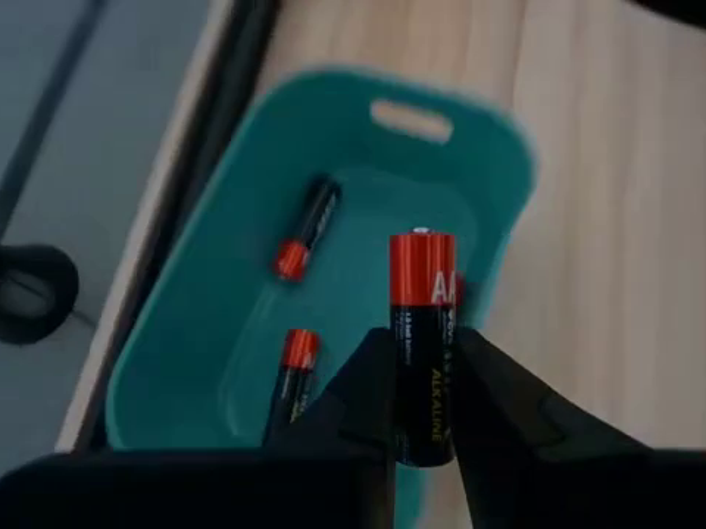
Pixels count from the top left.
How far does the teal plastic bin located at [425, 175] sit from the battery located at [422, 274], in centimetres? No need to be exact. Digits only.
12
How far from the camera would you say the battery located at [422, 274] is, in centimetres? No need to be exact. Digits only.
9
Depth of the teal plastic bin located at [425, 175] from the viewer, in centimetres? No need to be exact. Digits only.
21
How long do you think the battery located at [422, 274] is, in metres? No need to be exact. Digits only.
0.05
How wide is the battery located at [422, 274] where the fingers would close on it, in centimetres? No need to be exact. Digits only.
1
